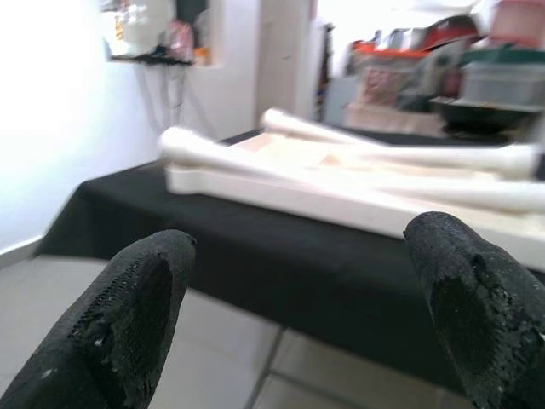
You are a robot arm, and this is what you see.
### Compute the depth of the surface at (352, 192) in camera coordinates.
about 40 cm

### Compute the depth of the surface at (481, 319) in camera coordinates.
about 7 cm

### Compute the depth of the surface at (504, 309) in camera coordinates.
about 6 cm

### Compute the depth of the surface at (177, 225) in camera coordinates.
about 41 cm

